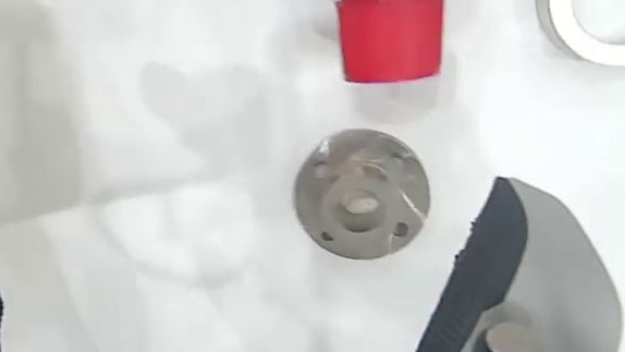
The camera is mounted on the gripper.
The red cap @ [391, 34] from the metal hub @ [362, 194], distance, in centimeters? 8.1 centimeters
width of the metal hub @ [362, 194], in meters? 0.059 meters
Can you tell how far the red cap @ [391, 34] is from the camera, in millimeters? 168 millimeters
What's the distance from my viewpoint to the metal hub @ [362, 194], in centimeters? 22.8 centimeters
